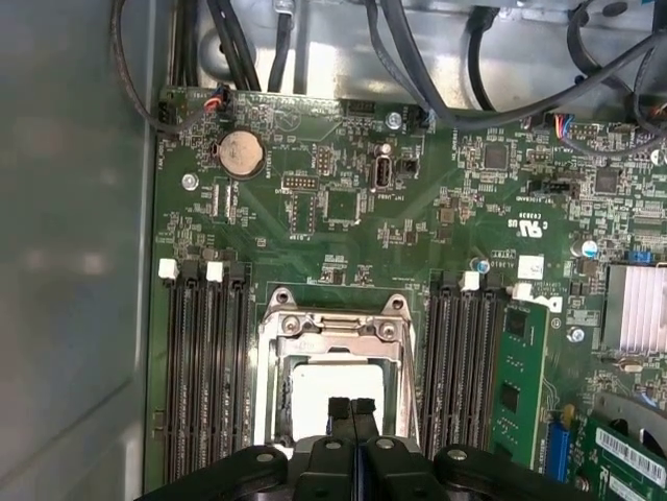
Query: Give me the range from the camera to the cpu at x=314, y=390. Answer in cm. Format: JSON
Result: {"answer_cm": 19.4}
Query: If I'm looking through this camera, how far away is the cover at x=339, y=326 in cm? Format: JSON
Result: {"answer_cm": 19.7}
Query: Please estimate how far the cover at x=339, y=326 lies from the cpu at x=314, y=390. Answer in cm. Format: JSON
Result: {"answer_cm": 3.2}
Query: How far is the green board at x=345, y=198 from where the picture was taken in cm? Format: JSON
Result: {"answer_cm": 19.9}
